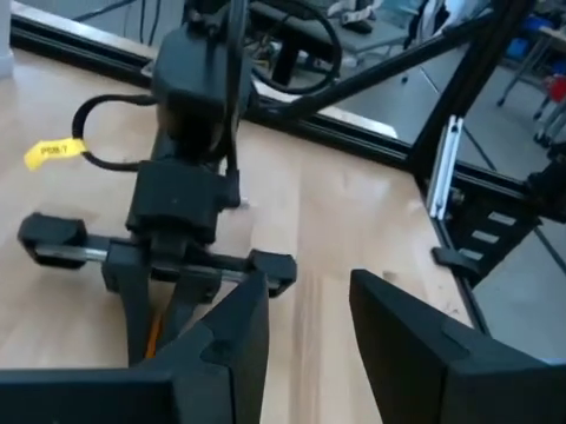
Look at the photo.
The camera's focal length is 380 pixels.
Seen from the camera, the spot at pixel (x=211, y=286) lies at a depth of 294 mm.
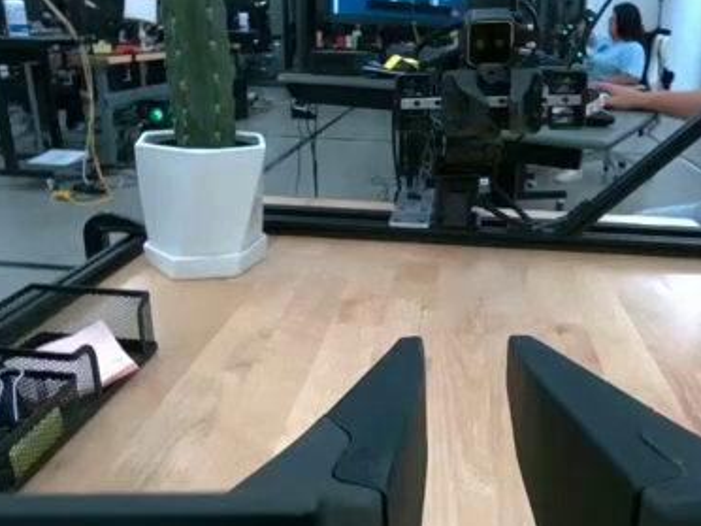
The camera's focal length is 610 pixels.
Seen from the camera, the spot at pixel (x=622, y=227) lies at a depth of 771 mm.
